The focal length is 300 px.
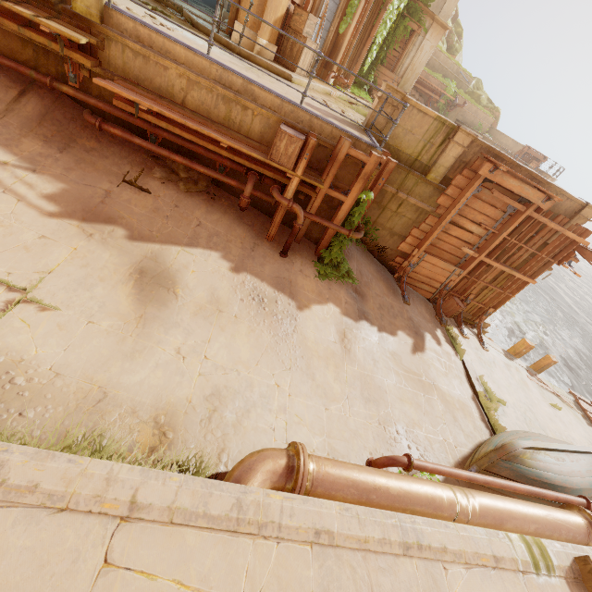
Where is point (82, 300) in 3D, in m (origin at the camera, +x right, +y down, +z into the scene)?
(-3.19, 0.06, 4.43)

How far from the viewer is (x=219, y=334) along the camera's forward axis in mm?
5395

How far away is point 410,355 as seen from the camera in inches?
323

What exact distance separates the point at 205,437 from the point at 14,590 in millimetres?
2332

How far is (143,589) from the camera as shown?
6.64ft

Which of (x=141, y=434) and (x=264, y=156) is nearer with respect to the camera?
(x=141, y=434)

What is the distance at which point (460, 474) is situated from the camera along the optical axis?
4.85 m

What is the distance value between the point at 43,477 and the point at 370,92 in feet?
67.5

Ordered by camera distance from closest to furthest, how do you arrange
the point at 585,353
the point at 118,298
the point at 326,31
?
1. the point at 118,298
2. the point at 326,31
3. the point at 585,353

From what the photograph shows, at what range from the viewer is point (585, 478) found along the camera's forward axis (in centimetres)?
657

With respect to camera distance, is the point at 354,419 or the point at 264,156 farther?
the point at 264,156

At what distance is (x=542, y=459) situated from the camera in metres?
6.19

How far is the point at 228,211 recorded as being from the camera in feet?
23.9

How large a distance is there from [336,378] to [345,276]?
327 cm

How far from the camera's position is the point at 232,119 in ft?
21.1

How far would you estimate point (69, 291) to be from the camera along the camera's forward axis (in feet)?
14.5

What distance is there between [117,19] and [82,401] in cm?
675

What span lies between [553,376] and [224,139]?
2447 centimetres

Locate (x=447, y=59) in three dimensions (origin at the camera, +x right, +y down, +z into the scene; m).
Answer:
(11.77, -18.39, 23.03)

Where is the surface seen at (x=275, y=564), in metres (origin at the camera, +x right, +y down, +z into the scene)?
(-0.17, 2.19, 2.41)

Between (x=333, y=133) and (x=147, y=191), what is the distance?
4270 millimetres

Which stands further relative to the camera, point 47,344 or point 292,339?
point 292,339

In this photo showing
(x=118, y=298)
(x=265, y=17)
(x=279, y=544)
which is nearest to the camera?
(x=279, y=544)
